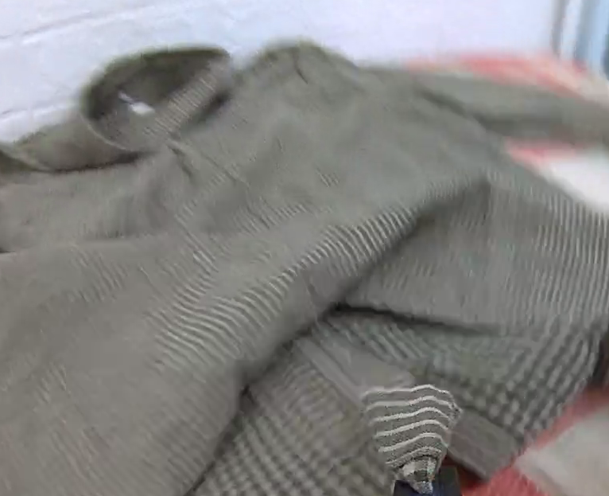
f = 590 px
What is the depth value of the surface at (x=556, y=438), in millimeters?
228
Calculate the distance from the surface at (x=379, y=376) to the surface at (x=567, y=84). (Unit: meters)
0.495
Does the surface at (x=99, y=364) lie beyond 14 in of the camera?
nope
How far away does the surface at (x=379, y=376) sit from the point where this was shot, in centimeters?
24.8
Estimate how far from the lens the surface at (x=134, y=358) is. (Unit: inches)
10.1
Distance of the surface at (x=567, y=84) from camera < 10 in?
nope
